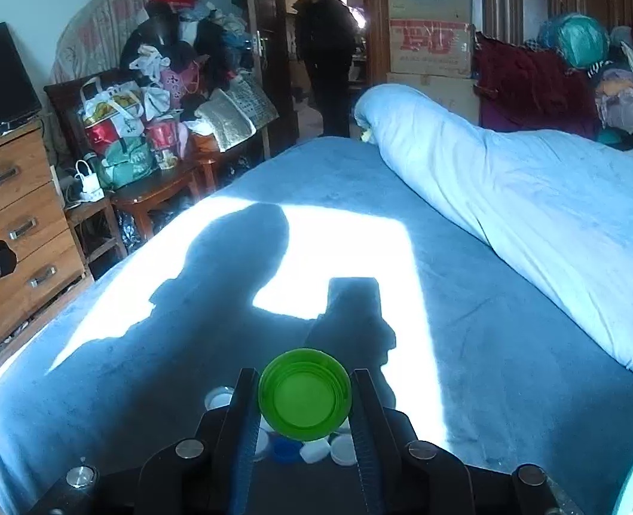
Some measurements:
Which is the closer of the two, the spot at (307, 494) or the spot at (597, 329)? the spot at (307, 494)
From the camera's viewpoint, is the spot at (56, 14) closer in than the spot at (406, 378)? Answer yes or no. no
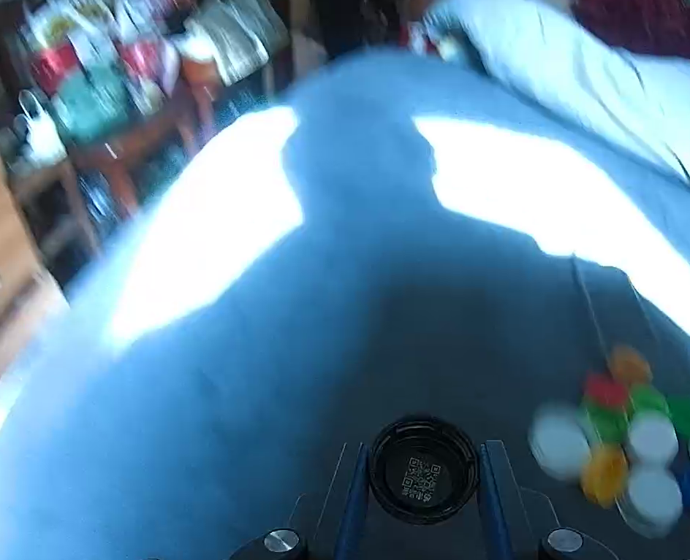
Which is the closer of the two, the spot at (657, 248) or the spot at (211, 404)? the spot at (211, 404)
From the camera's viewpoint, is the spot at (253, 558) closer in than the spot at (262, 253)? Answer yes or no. yes
